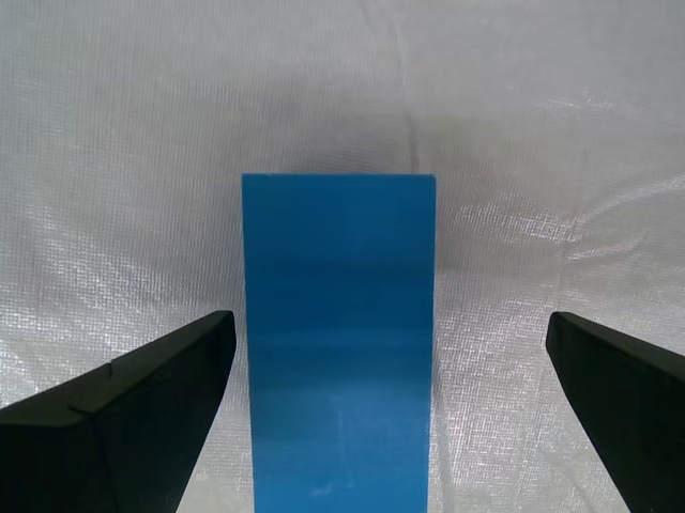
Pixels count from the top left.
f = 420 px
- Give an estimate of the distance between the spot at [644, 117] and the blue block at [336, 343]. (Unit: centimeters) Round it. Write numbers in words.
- Twelve centimetres.
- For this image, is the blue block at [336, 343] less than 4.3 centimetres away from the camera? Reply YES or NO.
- NO.
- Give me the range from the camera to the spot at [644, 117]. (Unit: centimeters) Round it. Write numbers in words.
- Thirteen centimetres.
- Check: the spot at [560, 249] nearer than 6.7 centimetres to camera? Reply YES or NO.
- NO.
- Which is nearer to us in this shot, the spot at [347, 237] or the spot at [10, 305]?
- The spot at [347, 237].
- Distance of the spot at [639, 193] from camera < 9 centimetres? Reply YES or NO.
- NO.
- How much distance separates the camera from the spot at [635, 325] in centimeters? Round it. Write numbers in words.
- Fourteen centimetres.
